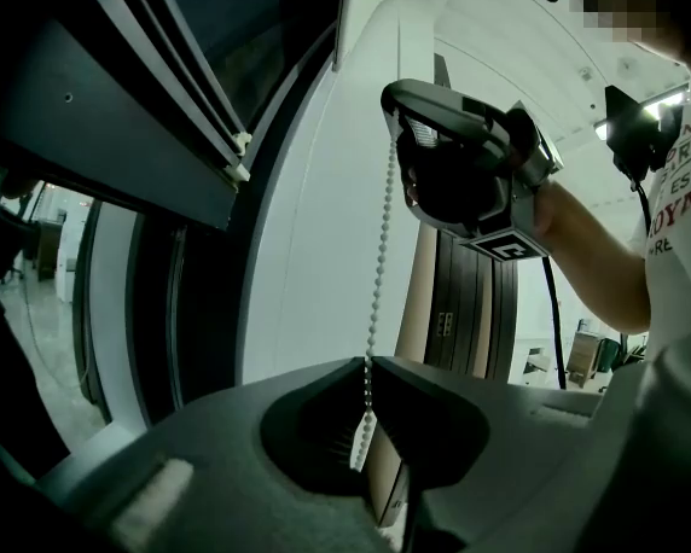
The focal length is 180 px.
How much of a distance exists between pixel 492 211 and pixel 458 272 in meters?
0.304

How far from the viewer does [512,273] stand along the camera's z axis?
1.511 ft

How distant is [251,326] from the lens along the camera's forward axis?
26.6 cm

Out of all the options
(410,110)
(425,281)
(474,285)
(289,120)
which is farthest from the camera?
(474,285)

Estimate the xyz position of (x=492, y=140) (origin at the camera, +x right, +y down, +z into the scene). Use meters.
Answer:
(0.117, -0.112, 0.099)

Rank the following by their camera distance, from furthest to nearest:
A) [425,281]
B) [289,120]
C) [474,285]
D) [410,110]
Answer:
[474,285], [425,281], [289,120], [410,110]

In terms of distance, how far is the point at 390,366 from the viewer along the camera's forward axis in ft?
0.287

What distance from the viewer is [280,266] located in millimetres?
268

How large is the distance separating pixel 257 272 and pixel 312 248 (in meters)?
0.090

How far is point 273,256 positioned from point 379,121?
0.310 metres

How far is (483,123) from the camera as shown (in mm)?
92

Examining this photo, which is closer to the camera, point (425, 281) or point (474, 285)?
point (425, 281)

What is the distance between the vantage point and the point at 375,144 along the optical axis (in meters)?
0.272

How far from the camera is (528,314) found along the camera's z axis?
1.385 metres

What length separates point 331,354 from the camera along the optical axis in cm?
27.4

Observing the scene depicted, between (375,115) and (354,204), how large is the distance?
19.6 cm

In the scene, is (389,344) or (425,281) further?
(425,281)

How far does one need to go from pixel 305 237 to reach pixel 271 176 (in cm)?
10.3

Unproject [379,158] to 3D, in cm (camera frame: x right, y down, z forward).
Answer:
(5.6, -20.3, 27.4)

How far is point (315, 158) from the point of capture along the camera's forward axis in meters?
0.266

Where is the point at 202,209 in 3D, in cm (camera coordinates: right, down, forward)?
(-16.5, -7.5, 17.5)

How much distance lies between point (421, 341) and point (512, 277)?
434 millimetres
